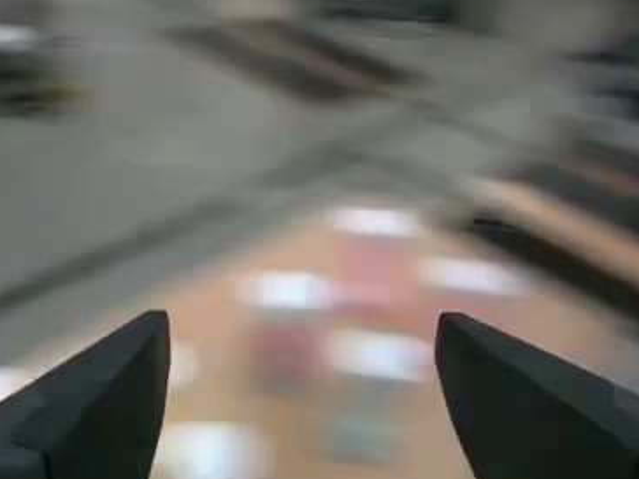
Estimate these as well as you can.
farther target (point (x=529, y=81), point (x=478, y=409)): Point (x=529, y=81).
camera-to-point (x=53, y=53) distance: 3.04 m.
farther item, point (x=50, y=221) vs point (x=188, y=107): Point (x=188, y=107).
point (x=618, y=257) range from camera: 0.68 m.
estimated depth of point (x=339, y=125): 2.81 m.
